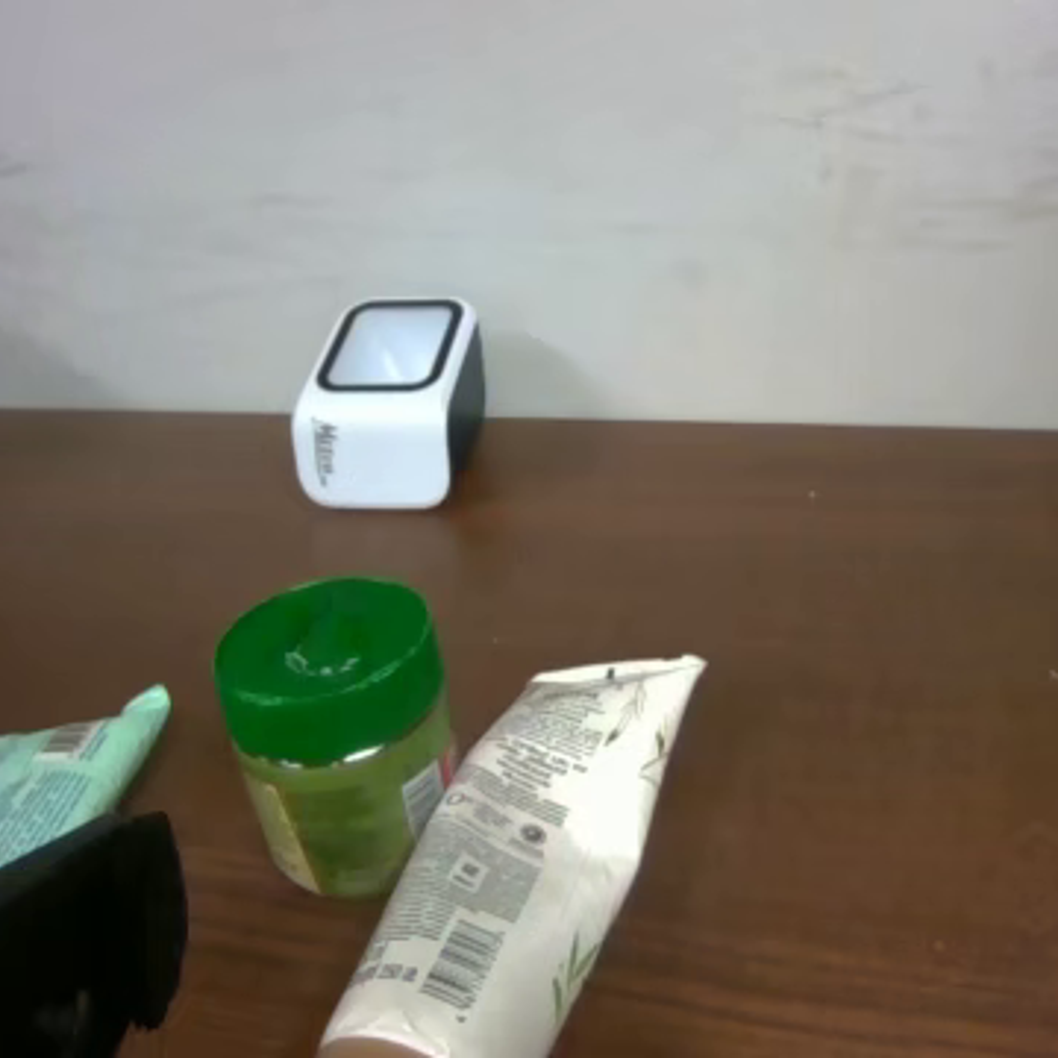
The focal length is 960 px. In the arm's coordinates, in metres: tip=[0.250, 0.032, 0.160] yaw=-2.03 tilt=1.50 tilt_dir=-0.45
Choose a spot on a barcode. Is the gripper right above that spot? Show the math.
Barcode: at (471, 950)
Where the gripper would land: below the picture
Gap right in the picture: about -0.048 m
Gap up in the picture: about 0.091 m
Picture right, in the arm's axes = (cos(yaw), sin(yaw)) = (cos(-2.03), sin(-2.03)) = (-0.443, -0.896)
Picture up, in the arm's axes = (-sin(yaw), cos(yaw)) = (0.896, -0.443)
Move = gap right * picture right + gap up * picture up = -0.048 * (-0.443, -0.896) + 0.091 * (0.896, -0.443) = (0.103, 0.003) m
New position = tip + move = (0.250, 0.032) + (0.103, 0.003) = (0.353, 0.035) m
Distance to move = sqrt(0.103^2 + 0.003^2) = 0.103 m
Lined up (within 0.02 m)? 0.103 >= 0.02, so no
